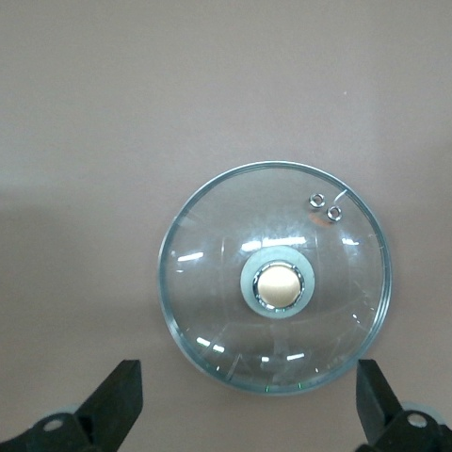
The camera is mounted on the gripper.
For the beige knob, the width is 3.9cm.
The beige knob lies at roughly 33.2cm from the camera.
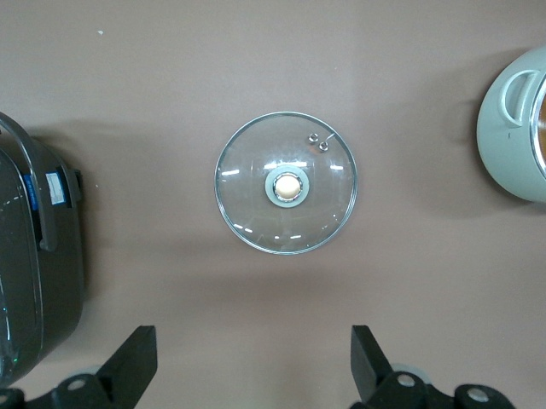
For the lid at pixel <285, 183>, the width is 23.7cm.
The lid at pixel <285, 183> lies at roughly 52.0cm from the camera.
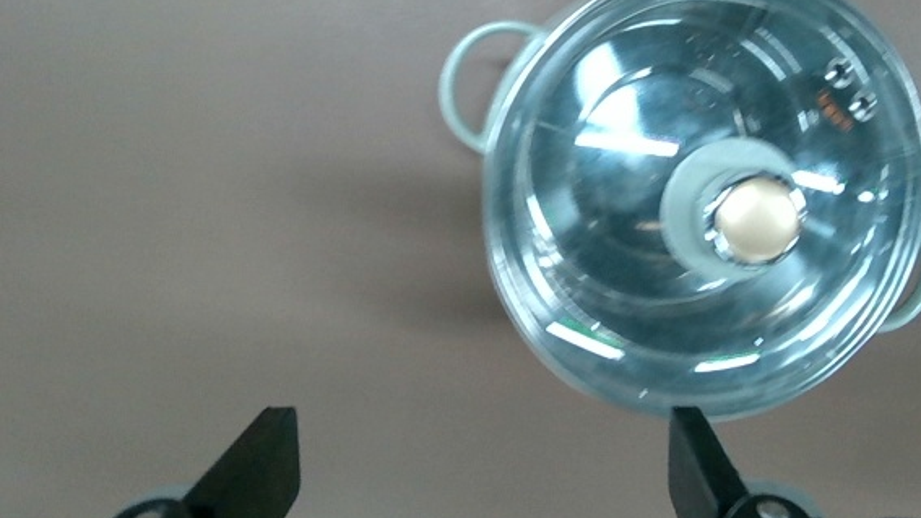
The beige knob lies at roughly 27.2cm from the camera.
